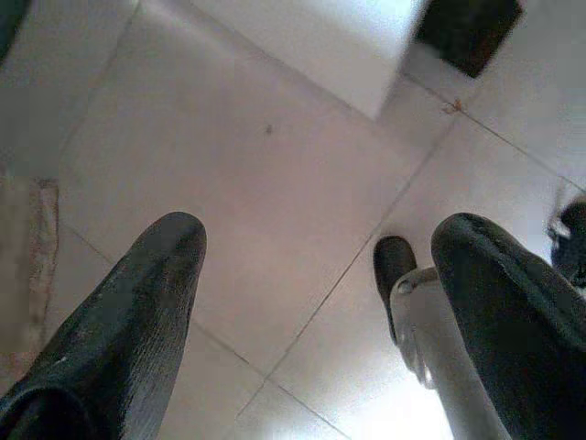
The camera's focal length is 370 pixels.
Q: Check: the pale tiled floor near [276, 183] nearer than 0.8 m to camera?
A: yes
Q: What's the z-distance of the spot at [425, 91] from the camera in m? Reply in plain English.
A: Judging by eye, the spot at [425, 91] is 0.592 m from the camera.
Q: Say the depth of the spot at [256, 267]. I need it in m. Reply in plain English.
A: The depth of the spot at [256, 267] is 0.653 m.
Q: Tell me how far into the scene the spot at [571, 115] sits, measured from the camera. I need it in m. Reply in plain English.
A: The spot at [571, 115] is at a depth of 0.568 m.
Q: Verify: the spot at [507, 352] has smaller depth from the camera than the spot at [549, 256].
A: yes
Q: What's the camera depth reading for the spot at [564, 184] in m? Reply in plain English.
A: The distance from the camera to the spot at [564, 184] comes out to 0.574 m.
Q: Camera-to-spot at [301, 91] range in m? Reply in plain English.
A: In this image, the depth of the spot at [301, 91] is roughly 0.619 m.
